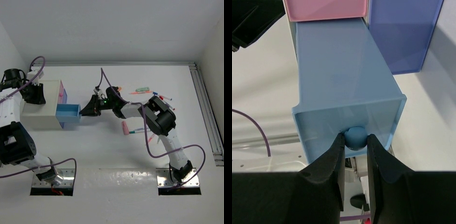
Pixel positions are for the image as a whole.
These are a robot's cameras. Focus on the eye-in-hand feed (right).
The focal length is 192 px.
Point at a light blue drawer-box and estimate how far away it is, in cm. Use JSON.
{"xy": [343, 73], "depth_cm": 13.7}
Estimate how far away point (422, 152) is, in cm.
28.4
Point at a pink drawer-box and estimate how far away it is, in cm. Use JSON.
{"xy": [326, 3], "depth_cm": 17.7}
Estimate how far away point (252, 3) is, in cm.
21.6
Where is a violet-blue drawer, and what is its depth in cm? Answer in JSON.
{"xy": [406, 25], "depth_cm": 20.8}
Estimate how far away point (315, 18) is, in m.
0.186
